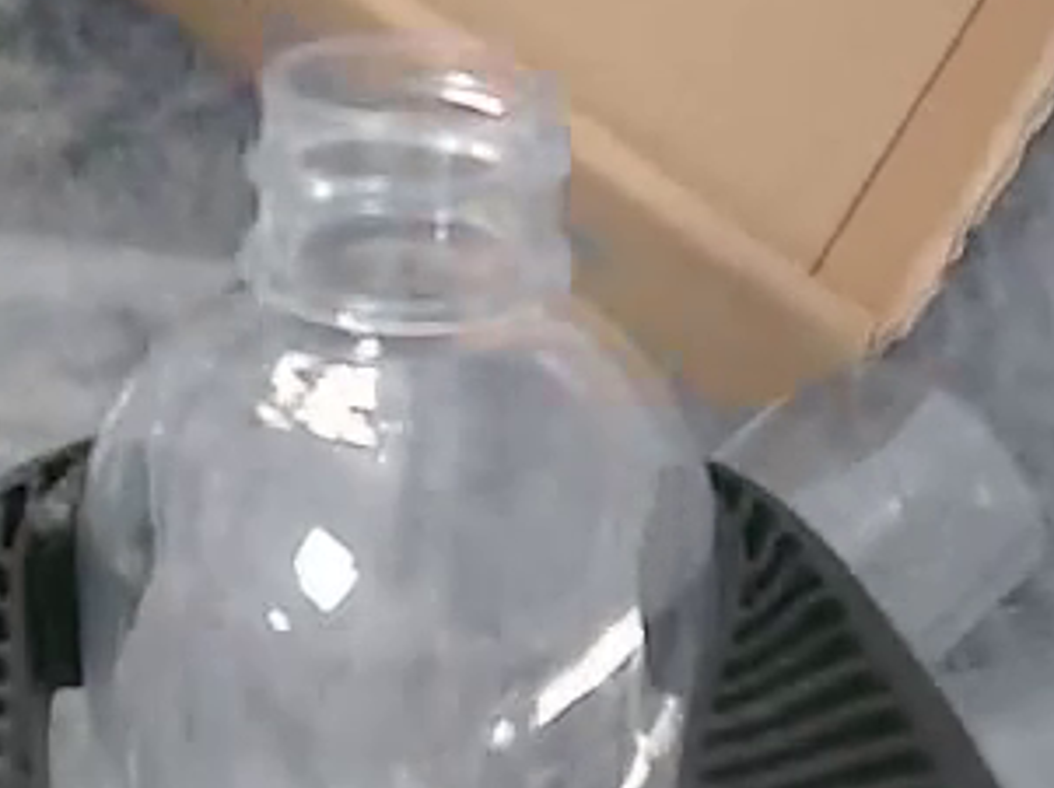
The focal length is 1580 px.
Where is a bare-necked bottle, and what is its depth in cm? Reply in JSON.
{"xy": [397, 527], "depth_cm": 11.4}
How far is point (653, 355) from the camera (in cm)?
25.5
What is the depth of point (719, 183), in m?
0.262
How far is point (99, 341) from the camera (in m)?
0.247
